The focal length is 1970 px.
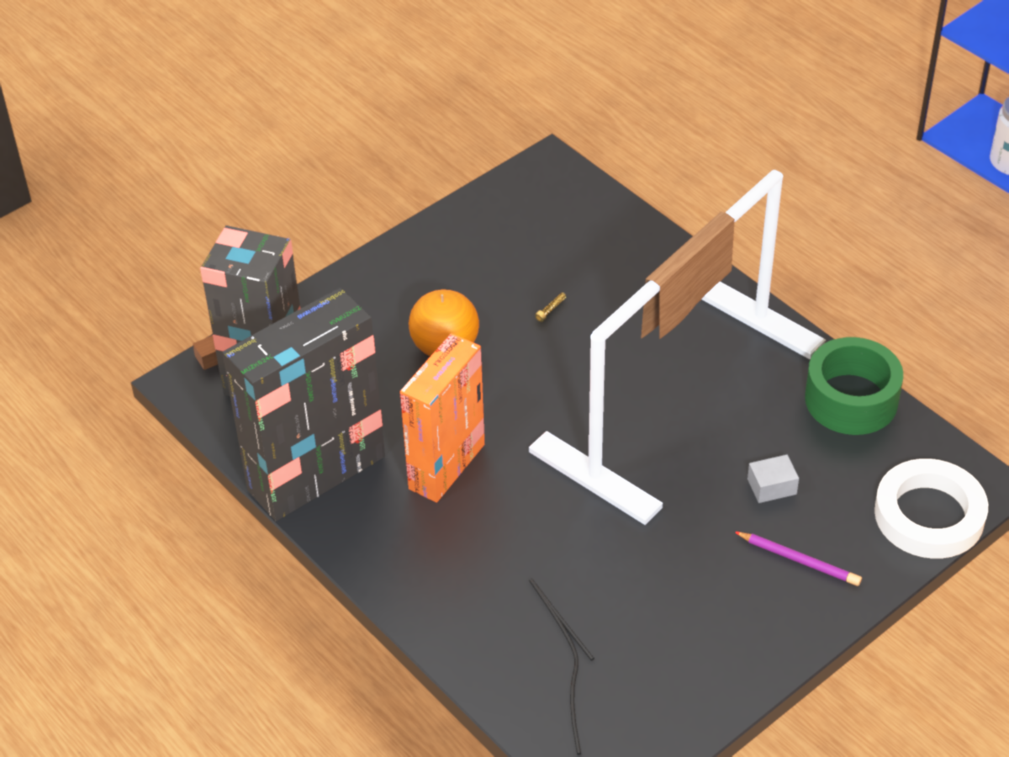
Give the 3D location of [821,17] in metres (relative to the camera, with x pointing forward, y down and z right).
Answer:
(3.720, -0.682, 0.599)

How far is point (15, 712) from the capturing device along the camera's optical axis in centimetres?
271.2

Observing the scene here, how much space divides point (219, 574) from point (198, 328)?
1.655ft

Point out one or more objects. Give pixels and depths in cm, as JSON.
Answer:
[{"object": "pen", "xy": [801, 558], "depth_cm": 205.1}]

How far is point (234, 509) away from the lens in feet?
9.666

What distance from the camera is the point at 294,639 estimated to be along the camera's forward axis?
2785 mm

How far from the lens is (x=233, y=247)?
6.899 ft

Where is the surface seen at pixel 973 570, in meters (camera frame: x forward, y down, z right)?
(2.844, 0.277, 0.677)

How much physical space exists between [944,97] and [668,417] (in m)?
1.586

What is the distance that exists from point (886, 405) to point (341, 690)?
0.950m

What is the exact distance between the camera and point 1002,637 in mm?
2764

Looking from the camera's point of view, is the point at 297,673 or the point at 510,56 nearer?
the point at 297,673

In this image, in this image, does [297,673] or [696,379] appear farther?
[297,673]

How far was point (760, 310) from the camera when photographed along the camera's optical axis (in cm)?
227.3

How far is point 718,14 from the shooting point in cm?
373.1

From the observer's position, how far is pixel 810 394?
218.4cm

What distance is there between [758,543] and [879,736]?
2.331 ft

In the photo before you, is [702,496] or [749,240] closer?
[702,496]
